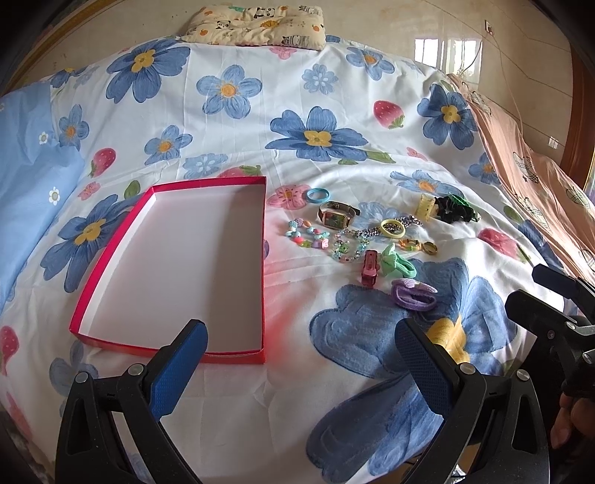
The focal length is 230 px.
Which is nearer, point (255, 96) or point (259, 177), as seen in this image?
point (259, 177)

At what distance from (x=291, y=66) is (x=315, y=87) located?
0.101 m

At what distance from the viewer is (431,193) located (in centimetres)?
41.3

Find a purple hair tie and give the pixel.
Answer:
[413, 294]

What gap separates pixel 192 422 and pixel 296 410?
0.269 ft

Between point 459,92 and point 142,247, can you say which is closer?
point 142,247

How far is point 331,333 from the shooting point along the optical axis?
189 mm

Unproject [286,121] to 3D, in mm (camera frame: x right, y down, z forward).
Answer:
(-42, -384, 580)

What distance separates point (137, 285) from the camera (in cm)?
21.8

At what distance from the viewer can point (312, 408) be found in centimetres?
13.8

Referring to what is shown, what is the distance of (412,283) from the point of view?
7.95 inches

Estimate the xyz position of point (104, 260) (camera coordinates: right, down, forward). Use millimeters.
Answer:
(-250, 7, 210)

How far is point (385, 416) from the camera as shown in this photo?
0.414ft

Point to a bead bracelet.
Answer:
[307,236]

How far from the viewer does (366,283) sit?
0.757ft

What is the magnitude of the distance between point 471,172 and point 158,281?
0.864 metres

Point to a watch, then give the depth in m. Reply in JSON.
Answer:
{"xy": [337, 218], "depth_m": 0.325}

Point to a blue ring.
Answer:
[318,194]

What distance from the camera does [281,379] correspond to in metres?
0.157

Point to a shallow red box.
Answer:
[260, 283]

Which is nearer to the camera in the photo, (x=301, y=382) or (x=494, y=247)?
(x=301, y=382)

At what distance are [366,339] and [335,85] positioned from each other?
0.712m
